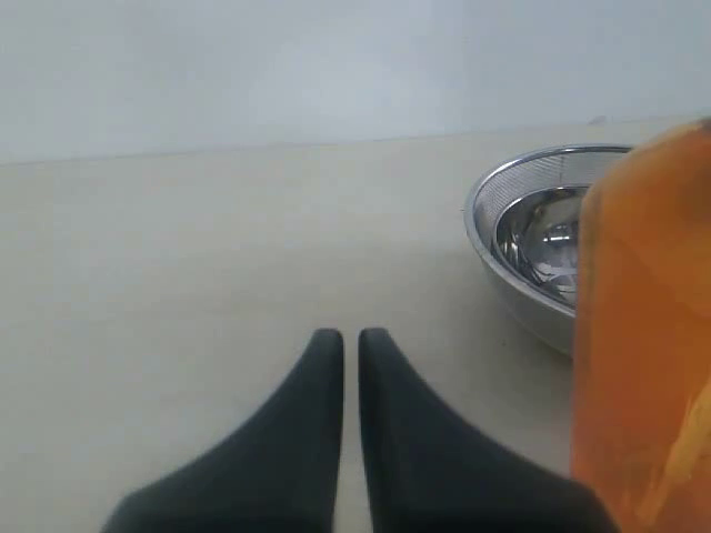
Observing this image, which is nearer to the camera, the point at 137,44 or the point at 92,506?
the point at 92,506

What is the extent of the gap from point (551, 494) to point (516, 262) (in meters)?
0.333

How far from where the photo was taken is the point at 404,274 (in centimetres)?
45.3

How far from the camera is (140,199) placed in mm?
584

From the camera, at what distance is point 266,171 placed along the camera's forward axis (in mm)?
636

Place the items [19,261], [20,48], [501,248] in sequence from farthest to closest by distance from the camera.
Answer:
[20,48] → [19,261] → [501,248]

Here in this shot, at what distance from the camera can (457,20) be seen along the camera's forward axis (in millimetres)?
614

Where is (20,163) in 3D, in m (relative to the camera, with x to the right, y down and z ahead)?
(-0.407, -0.096, 0.677)

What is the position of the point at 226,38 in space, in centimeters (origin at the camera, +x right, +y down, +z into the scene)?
(-14.1, -22.6, 61.0)

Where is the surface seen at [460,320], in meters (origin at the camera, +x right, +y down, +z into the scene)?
(0.079, 0.057, 0.402)

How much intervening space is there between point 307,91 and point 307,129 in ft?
0.159

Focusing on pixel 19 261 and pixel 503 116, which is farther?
pixel 503 116

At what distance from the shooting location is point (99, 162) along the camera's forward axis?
67.1 cm

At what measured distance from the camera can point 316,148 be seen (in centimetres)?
68.7

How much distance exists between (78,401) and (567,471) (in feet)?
0.966

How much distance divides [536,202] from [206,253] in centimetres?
28.3

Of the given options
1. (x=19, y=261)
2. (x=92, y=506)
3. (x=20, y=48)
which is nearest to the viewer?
(x=92, y=506)

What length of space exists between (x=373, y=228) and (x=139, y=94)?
1.103ft

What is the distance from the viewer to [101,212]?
0.563 metres

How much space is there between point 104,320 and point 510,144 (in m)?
0.491

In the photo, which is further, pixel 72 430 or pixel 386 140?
pixel 386 140

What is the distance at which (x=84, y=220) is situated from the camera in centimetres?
55.0

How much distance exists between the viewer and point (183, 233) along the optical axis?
1.708 ft
